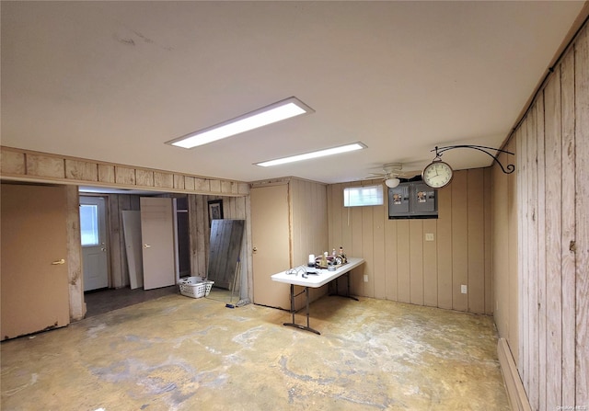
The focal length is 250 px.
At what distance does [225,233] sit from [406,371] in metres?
3.90

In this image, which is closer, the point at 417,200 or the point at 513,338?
the point at 513,338

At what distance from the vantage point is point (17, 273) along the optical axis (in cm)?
339

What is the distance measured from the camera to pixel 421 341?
3.09 m

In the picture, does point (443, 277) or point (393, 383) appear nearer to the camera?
point (393, 383)

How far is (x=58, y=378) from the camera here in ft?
8.11

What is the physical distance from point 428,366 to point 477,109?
248 centimetres

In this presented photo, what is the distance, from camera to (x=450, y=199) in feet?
13.5

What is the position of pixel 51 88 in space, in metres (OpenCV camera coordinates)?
(-1.20, -0.58, 1.23)

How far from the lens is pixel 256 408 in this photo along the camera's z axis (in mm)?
2031

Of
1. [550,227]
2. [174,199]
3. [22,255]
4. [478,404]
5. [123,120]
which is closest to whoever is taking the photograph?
[550,227]

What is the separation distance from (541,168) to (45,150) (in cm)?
388

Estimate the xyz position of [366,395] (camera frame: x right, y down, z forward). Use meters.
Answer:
(0.62, 1.65, 2.16)

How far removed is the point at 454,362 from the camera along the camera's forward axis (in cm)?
263

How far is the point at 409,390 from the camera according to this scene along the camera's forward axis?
2.23 meters

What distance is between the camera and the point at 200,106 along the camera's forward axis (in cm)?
147

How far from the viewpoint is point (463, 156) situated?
3.09m

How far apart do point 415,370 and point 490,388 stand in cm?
61

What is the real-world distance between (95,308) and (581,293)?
19.8ft

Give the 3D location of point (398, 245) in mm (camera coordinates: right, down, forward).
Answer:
(1882, 719, 4539)

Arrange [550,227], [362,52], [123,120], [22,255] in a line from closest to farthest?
[362,52] < [550,227] < [123,120] < [22,255]

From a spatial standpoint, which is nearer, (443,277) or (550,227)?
(550,227)

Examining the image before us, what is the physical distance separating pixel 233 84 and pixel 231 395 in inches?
97.5
